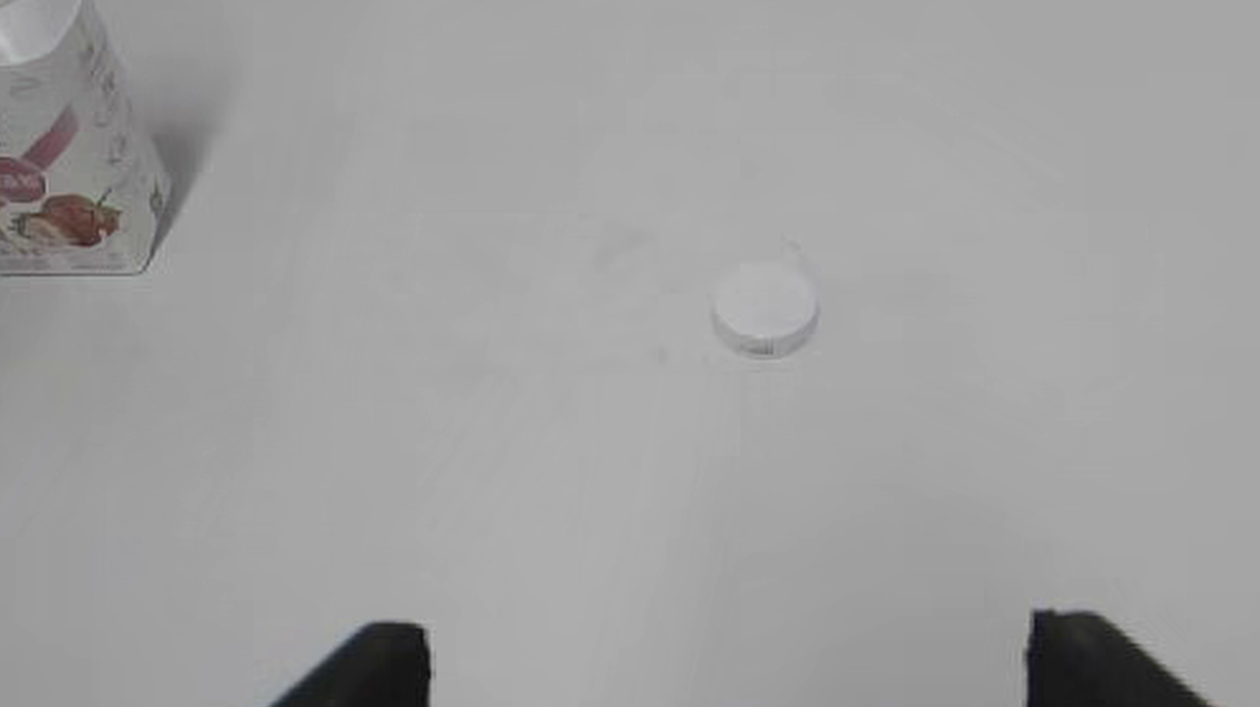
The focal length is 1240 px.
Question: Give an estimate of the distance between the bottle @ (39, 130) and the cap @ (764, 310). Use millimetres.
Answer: Straight-line distance, the bottle @ (39, 130) to the cap @ (764, 310): 244 millimetres.

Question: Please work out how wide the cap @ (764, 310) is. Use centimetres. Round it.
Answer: The estimated width of the cap @ (764, 310) is 4 centimetres.

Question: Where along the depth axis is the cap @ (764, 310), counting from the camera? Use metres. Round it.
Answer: The camera is separated from the cap @ (764, 310) by 0.46 metres.

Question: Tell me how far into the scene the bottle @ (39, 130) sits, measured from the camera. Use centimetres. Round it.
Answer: The bottle @ (39, 130) is at a depth of 40 centimetres.

